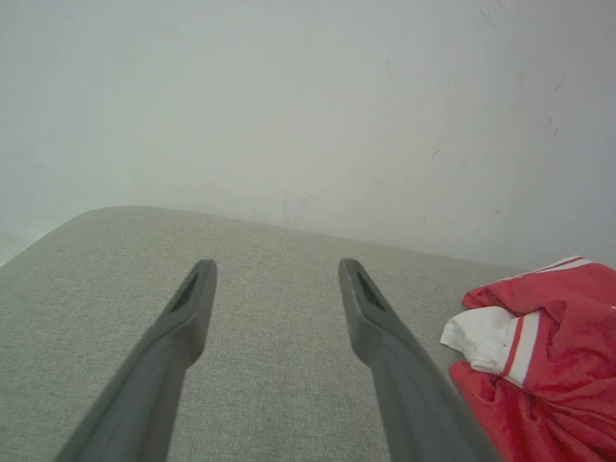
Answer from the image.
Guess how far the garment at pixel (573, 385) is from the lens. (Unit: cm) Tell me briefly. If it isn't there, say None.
The camera is 20 centimetres from the garment at pixel (573, 385).
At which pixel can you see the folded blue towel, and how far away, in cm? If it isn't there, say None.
None
